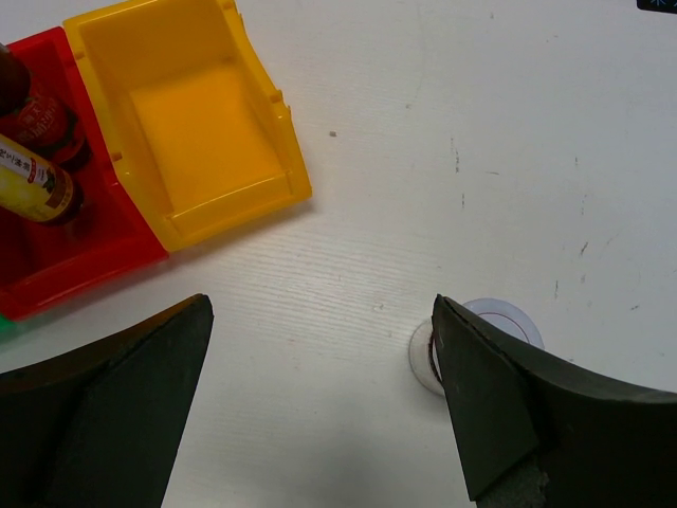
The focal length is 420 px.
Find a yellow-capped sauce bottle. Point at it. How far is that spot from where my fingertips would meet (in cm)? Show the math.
Where the fingertips would meet: pixel (321, 306), depth ≈ 14.9 cm
Yellow-capped sauce bottle: pixel (38, 191), depth ≈ 27.9 cm
Forward = object depth − fingertip depth = 27.9 − 14.9 = 13.0 cm
Right of the fingertips ≈ -19.8 cm
Down from the fingertips ≈ -6.4 cm
Straight-line distance = √(forward² + right² + down²) = √(13.0² + (-19.8)² + (-6.4)²) = 24.5 cm
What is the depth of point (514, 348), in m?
0.097
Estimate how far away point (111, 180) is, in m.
0.271
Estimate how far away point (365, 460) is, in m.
0.304
